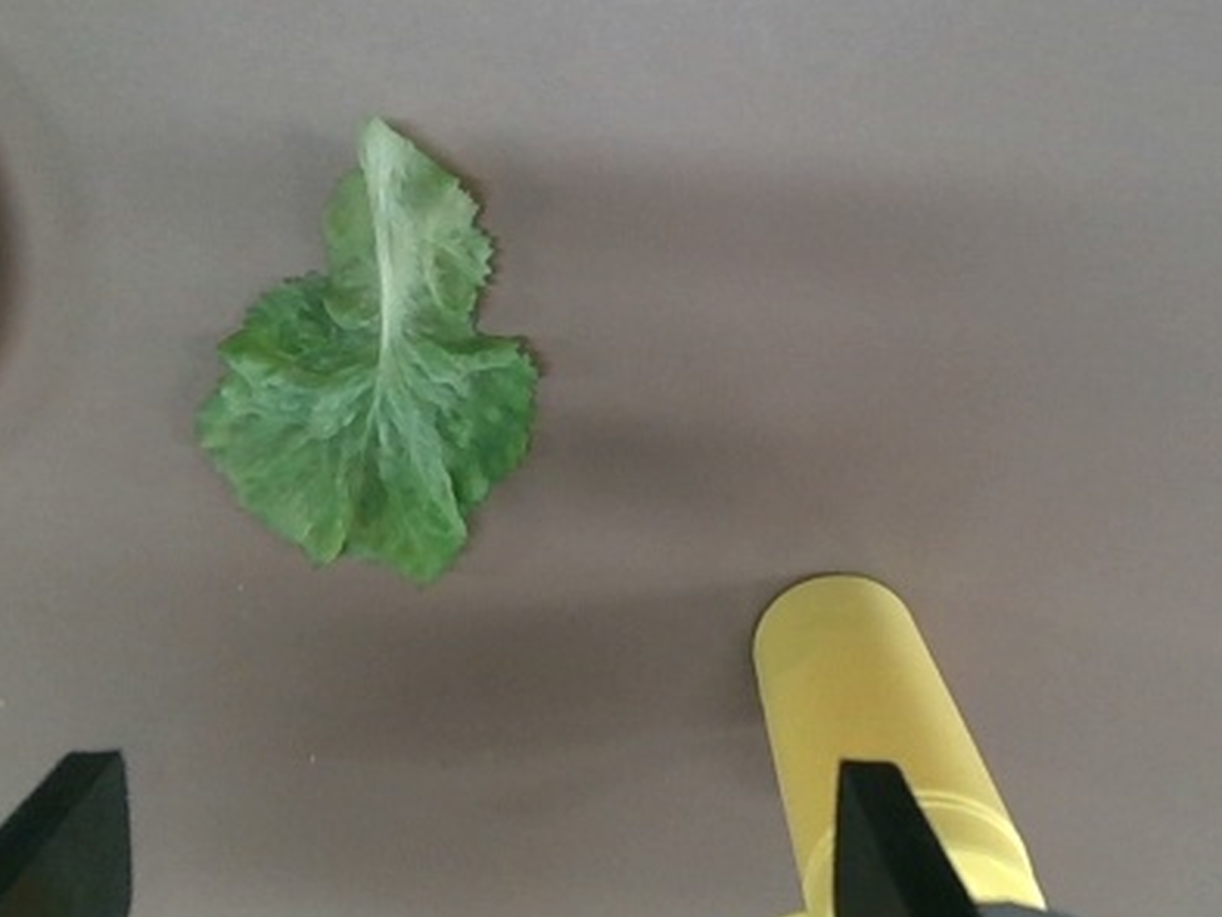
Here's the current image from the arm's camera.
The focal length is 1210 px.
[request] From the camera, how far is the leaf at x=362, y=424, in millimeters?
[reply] 444 mm
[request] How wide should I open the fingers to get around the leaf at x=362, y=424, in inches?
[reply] 4 in
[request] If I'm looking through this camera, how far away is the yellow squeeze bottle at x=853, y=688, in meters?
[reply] 0.39 m
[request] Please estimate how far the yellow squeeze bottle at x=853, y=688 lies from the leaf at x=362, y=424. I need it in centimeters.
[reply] 20 cm
